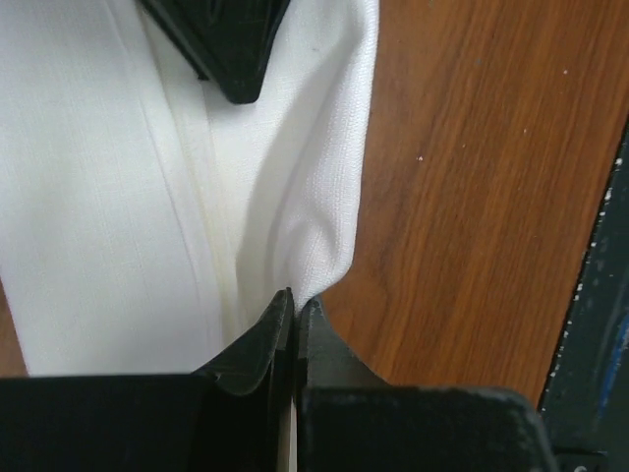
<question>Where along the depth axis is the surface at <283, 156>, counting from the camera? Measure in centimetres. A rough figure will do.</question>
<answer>Roughly 16 centimetres.</answer>
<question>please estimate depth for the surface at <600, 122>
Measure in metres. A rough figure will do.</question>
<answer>Roughly 0.26 metres.</answer>
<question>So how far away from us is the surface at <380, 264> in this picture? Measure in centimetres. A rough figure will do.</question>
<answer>Roughly 20 centimetres.</answer>
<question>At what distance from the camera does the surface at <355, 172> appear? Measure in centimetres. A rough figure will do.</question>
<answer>Roughly 14 centimetres.</answer>
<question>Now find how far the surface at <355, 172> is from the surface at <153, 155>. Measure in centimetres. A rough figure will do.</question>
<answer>Roughly 8 centimetres.</answer>
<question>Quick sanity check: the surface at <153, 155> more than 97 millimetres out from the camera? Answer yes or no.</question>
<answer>Yes.</answer>
